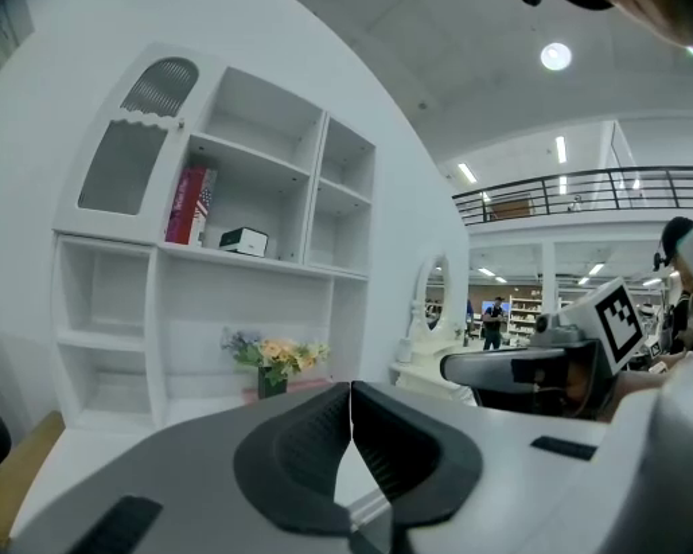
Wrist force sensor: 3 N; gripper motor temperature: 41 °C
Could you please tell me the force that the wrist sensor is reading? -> 3 N
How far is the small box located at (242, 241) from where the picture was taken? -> 52.8 cm.
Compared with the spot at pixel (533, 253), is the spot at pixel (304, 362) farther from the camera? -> No.
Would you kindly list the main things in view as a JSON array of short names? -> ["white shelving unit", "books", "small black and white box", "flowers in a dark vase", "oval mirror", "white dressing table", "gripper", "black and white square marker", "balcony railing", "ceiling lights", "people"]
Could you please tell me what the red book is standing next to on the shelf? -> The red book is standing next to another book with a patterned spine.
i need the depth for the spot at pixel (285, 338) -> 84.8 cm.
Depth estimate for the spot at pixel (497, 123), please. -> 324.8 cm.
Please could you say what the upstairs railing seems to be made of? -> The railing seems to be made of dark metal.
